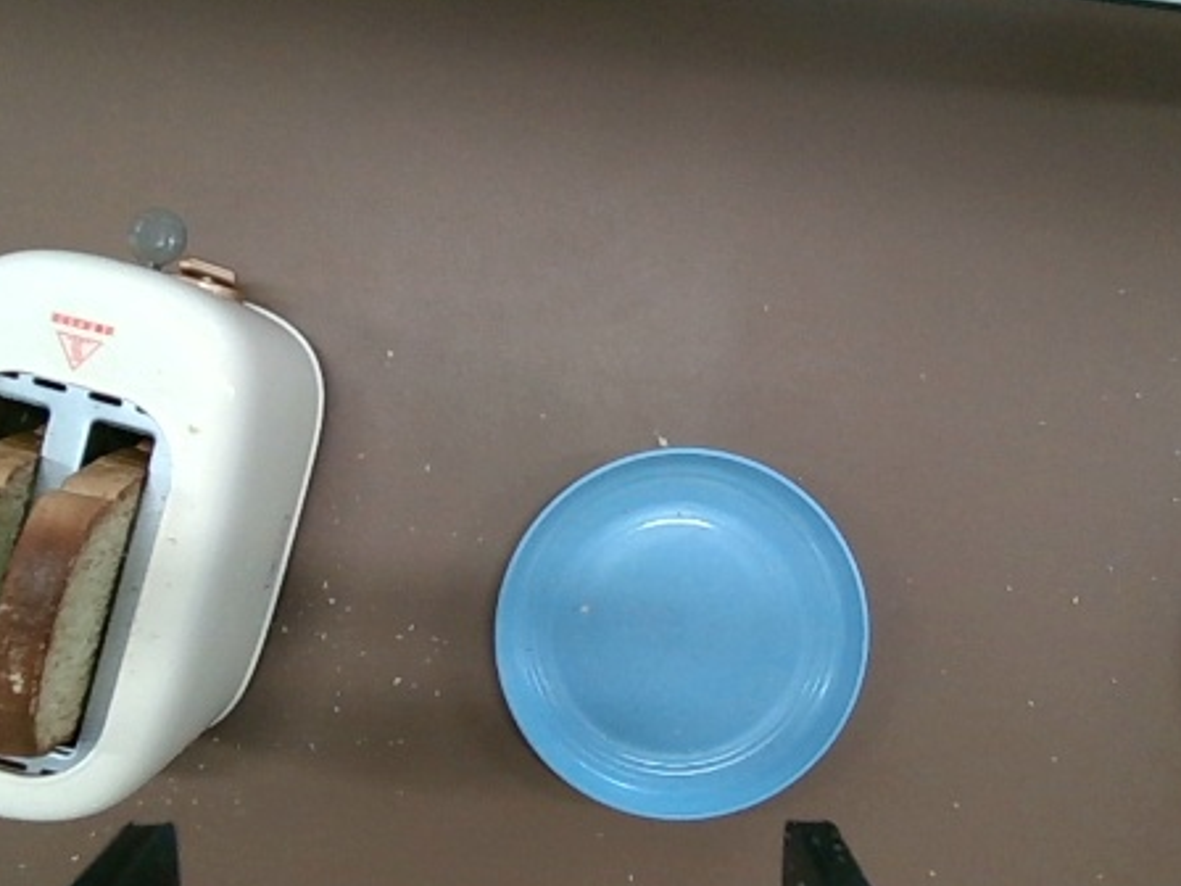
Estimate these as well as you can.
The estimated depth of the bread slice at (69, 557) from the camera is 13.4 in.
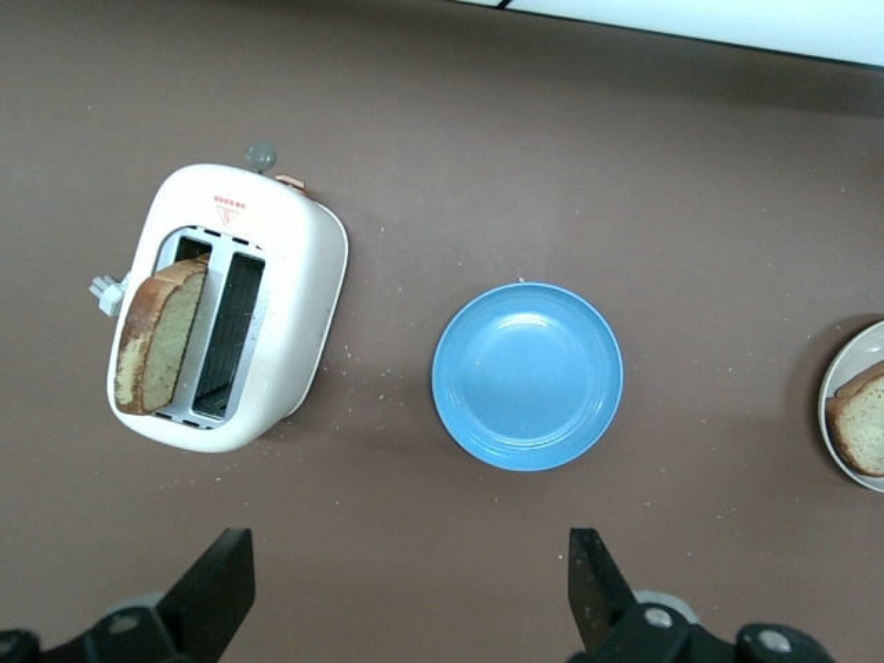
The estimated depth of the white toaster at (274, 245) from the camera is 15.7 in.
